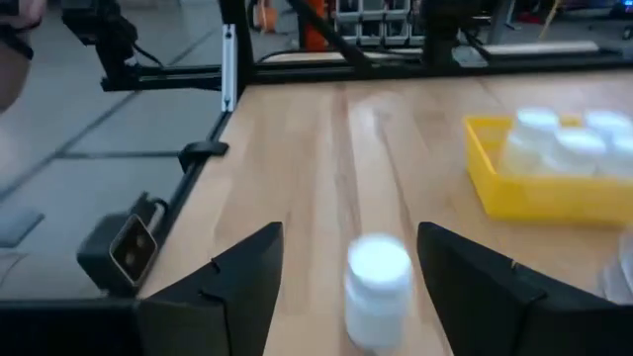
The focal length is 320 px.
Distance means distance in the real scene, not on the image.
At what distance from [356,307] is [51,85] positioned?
12.573 feet

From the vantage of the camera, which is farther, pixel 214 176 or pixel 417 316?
pixel 214 176

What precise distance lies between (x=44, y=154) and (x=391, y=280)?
248.0 cm

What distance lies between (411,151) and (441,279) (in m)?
0.328

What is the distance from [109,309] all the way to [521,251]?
310 mm

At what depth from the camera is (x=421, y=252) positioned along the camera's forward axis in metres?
0.102

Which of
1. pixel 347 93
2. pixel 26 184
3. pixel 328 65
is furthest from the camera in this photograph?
pixel 26 184

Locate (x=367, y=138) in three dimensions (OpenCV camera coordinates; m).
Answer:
(0.066, -0.055, 0.429)

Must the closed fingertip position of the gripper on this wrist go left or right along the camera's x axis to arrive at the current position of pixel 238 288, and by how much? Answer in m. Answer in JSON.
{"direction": "left", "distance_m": 0.027}

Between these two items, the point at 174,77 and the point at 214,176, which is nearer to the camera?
the point at 214,176

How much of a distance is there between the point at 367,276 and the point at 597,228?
248mm

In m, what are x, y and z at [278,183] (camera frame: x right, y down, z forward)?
(-0.045, 0.003, 0.362)

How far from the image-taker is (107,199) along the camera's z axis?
157.2 cm

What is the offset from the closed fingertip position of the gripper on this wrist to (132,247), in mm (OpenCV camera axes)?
(-155, 34, 139)

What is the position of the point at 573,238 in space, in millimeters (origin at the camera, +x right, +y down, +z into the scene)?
(223, 51, 278)

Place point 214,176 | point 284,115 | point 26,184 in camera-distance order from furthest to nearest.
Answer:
point 26,184
point 284,115
point 214,176

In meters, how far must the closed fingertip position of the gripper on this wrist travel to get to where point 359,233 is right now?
0.192

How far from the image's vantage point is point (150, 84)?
0.613 metres

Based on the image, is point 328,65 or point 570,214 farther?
point 328,65

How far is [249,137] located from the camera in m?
0.448

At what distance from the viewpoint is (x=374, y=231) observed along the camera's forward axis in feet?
0.976

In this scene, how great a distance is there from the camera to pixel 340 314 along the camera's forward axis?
0.235m

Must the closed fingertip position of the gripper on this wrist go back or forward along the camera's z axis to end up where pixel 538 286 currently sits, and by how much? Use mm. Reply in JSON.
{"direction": "back", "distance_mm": 47}

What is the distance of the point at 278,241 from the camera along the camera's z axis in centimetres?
9.5

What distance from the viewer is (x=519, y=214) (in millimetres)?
284

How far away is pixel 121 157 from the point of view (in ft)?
6.174

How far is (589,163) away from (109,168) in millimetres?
2075
